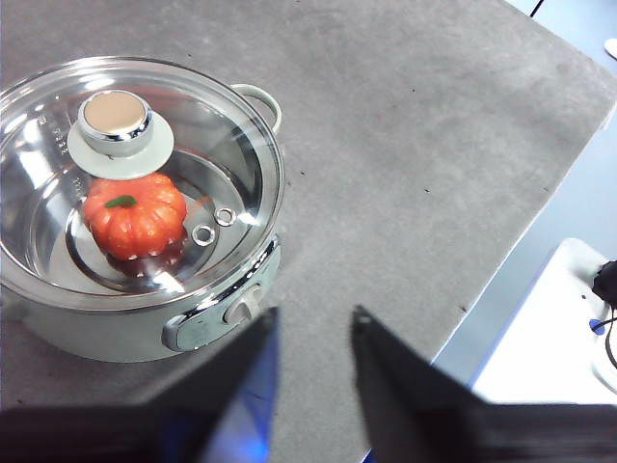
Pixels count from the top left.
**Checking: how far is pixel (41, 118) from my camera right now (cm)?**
I'd say 36.6 cm.

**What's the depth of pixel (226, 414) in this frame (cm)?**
Roughly 7.8 cm from the viewpoint.

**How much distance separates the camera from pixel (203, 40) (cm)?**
I'd say 63.1 cm.

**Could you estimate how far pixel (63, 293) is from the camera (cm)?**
I'd say 29.1 cm.

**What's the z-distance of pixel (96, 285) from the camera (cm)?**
Pixel (96, 285) sits about 35.7 cm away.

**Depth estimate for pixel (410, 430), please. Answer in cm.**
Depth: 7.7 cm.

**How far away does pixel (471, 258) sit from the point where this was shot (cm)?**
Somewhere near 52.7 cm.

